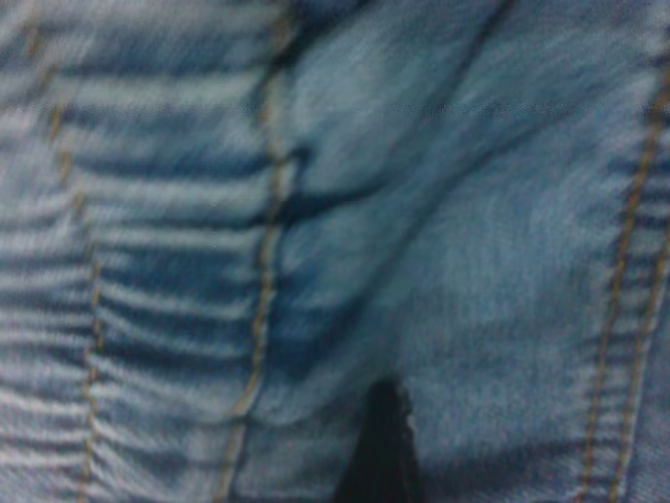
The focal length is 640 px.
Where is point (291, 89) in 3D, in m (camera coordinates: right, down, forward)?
(-0.007, -0.030, 0.112)

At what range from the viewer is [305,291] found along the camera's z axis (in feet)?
0.407

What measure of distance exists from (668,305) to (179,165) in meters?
0.094

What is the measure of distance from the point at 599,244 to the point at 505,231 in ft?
0.056

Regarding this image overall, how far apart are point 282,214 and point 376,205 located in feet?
0.058

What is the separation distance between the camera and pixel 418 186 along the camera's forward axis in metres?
0.119

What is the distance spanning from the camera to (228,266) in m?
0.124

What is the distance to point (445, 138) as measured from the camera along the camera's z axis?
0.116 m

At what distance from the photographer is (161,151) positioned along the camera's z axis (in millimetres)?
118

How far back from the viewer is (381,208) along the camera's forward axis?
0.120 meters

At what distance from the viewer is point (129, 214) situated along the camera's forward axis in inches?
4.84

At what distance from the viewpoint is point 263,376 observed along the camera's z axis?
0.130 metres

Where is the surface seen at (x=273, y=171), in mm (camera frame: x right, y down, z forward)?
(-10, -16, 117)

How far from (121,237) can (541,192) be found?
3.16 inches

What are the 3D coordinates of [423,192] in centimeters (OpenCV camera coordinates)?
(1.8, -1.2, 11.9)

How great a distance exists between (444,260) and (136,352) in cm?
6.5

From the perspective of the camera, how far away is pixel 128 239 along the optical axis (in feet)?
0.409
